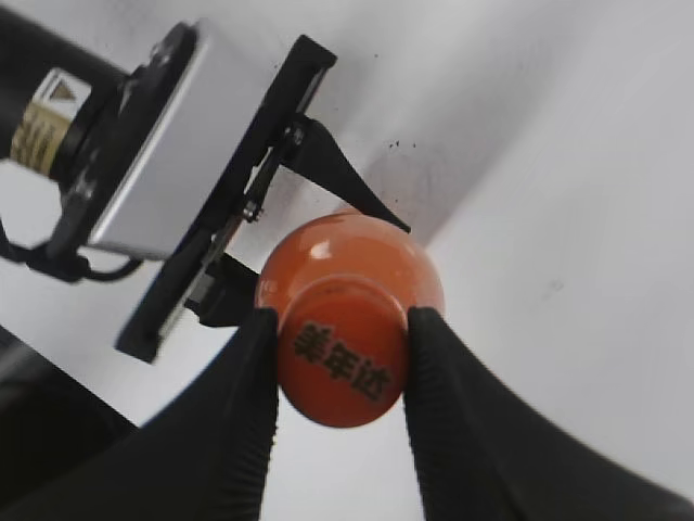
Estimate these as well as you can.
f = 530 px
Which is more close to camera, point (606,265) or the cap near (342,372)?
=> the cap near (342,372)
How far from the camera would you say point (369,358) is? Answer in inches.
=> 4.5 in
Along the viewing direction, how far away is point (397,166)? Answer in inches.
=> 13.9 in
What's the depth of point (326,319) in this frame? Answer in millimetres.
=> 114 mm
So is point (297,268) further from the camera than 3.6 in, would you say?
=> yes
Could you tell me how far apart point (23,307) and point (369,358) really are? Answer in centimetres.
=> 35.5 cm
